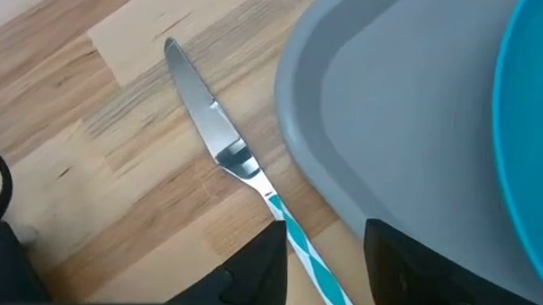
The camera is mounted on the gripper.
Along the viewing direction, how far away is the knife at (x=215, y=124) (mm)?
206

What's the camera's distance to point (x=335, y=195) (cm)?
17.3

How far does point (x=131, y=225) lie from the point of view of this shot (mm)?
205

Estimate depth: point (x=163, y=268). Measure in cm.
19.8

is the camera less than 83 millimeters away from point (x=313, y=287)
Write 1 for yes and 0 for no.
0

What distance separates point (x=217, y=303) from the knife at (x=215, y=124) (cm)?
15.3

